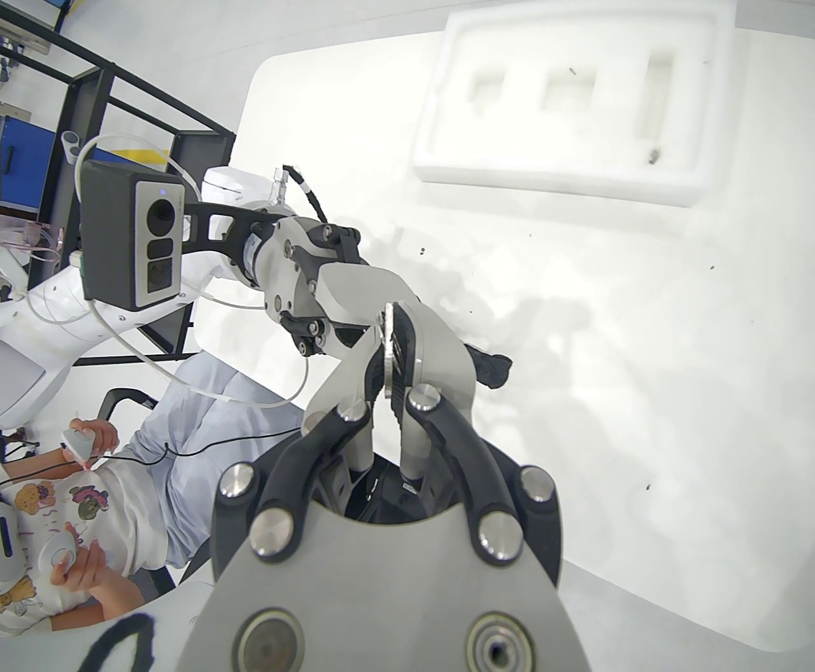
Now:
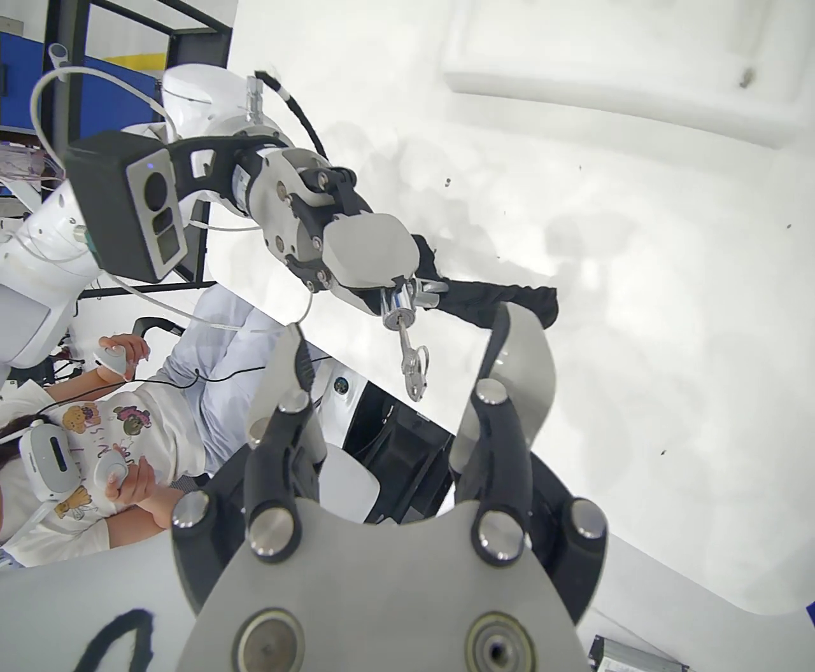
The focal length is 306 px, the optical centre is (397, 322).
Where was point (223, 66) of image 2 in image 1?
[226, 165]
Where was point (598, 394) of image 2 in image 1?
[576, 436]
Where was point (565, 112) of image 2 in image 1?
[514, 194]
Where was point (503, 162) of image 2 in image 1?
[468, 235]
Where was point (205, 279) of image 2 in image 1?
[185, 350]
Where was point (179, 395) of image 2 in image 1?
[145, 473]
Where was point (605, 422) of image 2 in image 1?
[586, 464]
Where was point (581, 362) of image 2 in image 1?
[555, 405]
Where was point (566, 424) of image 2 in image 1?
[550, 471]
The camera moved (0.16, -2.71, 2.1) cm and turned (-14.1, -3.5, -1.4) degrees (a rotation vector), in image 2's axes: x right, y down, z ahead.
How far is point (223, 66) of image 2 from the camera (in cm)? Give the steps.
In image 1: (226, 165)
Lens distortion: too large to triangulate
Estimated depth ≈ 78.2 cm
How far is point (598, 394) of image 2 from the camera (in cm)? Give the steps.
In image 1: (576, 436)
Lens distortion: too large to triangulate
Estimated depth ≈ 31.0 cm
